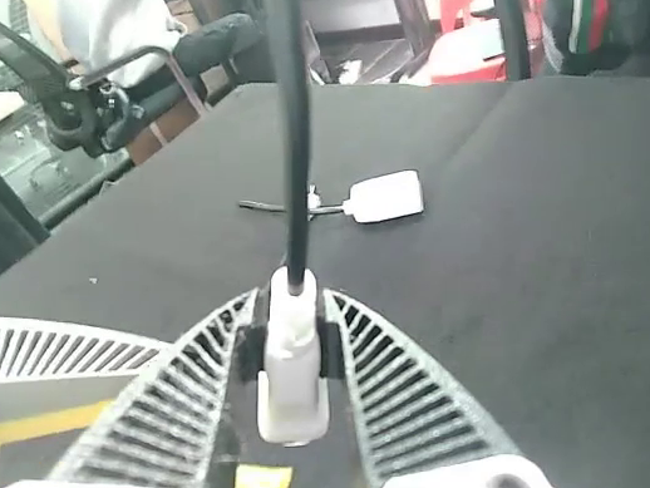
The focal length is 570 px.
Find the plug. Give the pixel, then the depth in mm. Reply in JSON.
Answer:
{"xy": [290, 365], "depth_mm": 118}

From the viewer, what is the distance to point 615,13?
51.1 cm

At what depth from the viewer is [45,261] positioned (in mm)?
635

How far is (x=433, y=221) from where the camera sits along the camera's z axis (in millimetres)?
411

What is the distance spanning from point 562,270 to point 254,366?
258mm

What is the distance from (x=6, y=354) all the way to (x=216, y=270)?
319 millimetres

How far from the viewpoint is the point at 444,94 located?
570 mm

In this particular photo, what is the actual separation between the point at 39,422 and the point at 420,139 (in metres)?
0.419

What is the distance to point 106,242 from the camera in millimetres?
612

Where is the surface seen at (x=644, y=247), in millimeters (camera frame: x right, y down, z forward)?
(178, 2, 316)

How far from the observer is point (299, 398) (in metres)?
0.122

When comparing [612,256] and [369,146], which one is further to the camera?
[369,146]

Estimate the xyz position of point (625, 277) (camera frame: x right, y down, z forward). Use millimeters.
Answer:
(161, 18, 305)

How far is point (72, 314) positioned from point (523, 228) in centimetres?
39.3

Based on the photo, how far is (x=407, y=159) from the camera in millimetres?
497

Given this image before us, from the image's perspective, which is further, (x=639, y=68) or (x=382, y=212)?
(x=639, y=68)

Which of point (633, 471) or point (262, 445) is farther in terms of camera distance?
point (262, 445)

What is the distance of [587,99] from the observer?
0.456 metres
